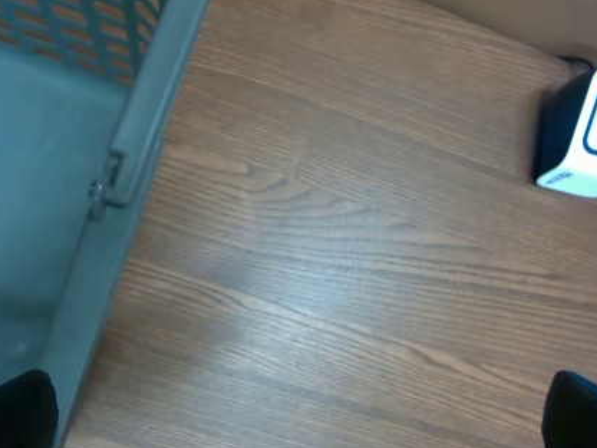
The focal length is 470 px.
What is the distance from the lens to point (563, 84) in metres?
0.563

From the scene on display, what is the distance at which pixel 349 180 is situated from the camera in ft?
1.620

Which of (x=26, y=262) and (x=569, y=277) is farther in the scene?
(x=569, y=277)

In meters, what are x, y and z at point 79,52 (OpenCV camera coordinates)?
(-0.190, -0.149, 0.402)

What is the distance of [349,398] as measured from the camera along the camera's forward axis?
460mm

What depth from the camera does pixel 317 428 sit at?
45.0cm

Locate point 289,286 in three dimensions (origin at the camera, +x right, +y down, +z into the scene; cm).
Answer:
(-0.9, 6.2, 46.4)

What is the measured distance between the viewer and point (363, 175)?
1.632ft

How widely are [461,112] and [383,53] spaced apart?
0.110 metres

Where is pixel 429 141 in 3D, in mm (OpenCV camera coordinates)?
(145, -91, 518)

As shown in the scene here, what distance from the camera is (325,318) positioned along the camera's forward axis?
0.467 meters

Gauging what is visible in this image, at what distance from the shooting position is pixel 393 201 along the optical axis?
500 mm

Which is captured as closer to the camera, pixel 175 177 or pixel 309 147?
pixel 175 177

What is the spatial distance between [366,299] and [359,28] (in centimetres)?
29.9

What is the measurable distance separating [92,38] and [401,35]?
329 millimetres

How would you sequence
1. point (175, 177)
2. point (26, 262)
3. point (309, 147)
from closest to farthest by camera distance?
point (26, 262)
point (175, 177)
point (309, 147)

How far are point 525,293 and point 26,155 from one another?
52.6cm

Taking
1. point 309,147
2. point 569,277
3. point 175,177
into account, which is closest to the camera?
point 175,177

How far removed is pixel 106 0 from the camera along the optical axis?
320 millimetres

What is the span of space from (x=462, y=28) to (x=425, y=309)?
0.329 metres

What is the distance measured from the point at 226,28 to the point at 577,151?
1.265ft

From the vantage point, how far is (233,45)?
0.492 meters

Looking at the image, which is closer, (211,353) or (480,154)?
(211,353)
